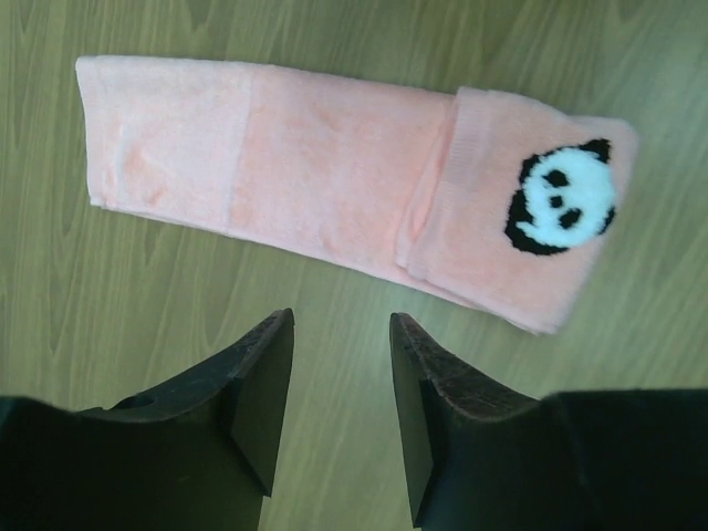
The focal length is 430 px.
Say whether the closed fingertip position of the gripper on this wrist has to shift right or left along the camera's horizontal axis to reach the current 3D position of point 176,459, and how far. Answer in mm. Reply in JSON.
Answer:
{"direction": "left", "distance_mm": 17}

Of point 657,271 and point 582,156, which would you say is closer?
point 582,156

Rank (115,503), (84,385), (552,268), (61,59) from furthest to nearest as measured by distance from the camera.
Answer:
(84,385), (61,59), (552,268), (115,503)

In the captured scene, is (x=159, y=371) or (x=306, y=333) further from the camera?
(x=159, y=371)

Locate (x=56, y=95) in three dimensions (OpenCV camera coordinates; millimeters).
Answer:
(-258, -151, 368)

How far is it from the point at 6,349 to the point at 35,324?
0.180 feet

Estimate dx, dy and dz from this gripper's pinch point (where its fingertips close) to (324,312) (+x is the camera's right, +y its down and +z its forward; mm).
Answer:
(-19, 14, 177)

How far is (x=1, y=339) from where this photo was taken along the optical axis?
438 millimetres

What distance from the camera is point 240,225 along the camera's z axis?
0.332 m

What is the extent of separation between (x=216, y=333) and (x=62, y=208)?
18.6cm

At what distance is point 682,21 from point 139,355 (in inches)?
17.91

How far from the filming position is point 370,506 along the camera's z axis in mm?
341

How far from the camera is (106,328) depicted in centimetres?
39.3

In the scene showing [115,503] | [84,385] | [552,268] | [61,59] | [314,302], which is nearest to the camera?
[115,503]

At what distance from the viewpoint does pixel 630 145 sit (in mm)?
228

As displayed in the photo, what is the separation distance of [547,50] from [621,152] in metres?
0.079

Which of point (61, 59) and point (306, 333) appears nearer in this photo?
point (306, 333)

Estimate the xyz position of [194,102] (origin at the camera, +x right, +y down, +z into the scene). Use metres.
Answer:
(-0.124, -0.129, 0.327)

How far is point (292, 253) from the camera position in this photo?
32.8 cm

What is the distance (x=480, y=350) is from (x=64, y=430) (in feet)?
0.928

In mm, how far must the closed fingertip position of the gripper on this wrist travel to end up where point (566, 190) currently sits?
159

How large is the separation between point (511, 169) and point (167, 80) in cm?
26.5

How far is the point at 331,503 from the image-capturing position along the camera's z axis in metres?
0.352

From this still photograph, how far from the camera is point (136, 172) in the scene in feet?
1.154

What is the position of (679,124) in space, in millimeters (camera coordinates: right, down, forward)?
(183, -83, 242)

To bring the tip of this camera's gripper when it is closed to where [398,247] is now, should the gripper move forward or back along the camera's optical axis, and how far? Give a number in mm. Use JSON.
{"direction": "forward", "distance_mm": 142}

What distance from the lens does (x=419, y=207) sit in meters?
0.285
